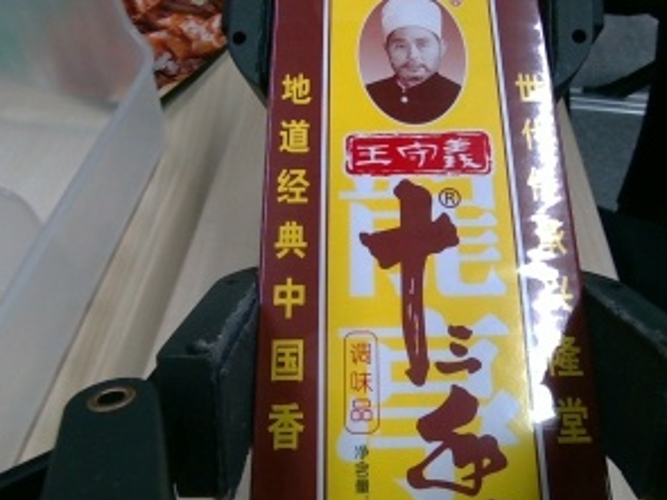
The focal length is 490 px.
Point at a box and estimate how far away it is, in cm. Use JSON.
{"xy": [428, 419], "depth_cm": 7.6}
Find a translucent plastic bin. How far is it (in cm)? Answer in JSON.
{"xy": [28, 118], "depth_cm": 26.0}
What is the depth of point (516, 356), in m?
0.079
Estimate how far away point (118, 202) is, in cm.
21.2
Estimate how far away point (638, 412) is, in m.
0.070
